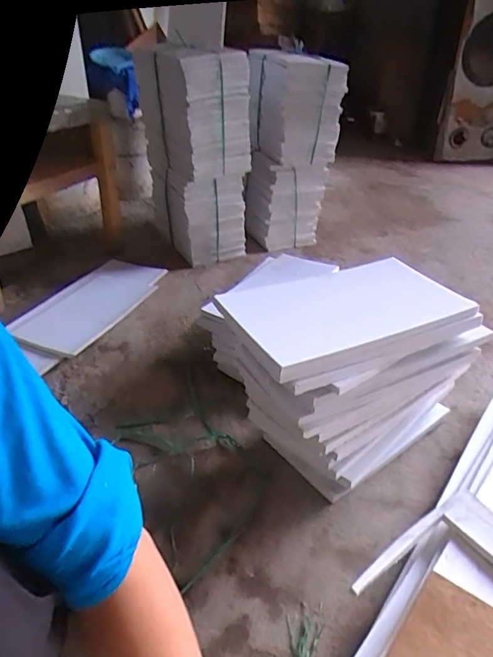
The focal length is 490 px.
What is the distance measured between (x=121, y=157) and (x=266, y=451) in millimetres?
1259

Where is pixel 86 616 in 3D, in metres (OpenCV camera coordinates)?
(-0.091, 0.165, 0.278)

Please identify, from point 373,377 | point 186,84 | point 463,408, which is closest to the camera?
point 373,377

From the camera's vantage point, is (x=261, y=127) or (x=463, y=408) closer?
(x=463, y=408)

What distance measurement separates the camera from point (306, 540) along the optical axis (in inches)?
25.03

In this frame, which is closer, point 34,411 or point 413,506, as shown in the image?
point 34,411

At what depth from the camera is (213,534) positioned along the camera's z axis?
650 millimetres

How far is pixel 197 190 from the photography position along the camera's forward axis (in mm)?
1159

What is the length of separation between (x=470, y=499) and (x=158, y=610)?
0.462m

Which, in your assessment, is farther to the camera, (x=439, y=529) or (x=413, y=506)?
(x=413, y=506)

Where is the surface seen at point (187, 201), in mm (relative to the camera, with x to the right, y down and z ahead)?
(-143, -310, 1189)

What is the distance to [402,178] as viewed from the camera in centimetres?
196.2

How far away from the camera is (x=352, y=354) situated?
52.8cm

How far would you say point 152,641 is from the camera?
26.6 centimetres

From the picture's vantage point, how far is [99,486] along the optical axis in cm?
26.2

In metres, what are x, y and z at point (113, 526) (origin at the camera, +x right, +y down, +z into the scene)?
(-0.071, 0.105, 0.259)

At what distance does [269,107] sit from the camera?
4.090 ft

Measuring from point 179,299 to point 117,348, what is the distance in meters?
0.234

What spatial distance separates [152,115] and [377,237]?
722 millimetres

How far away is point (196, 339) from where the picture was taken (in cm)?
100.7

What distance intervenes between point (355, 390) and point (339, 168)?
1.704 metres

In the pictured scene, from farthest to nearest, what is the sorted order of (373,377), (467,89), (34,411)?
(467,89), (373,377), (34,411)

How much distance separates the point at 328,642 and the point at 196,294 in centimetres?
80.2
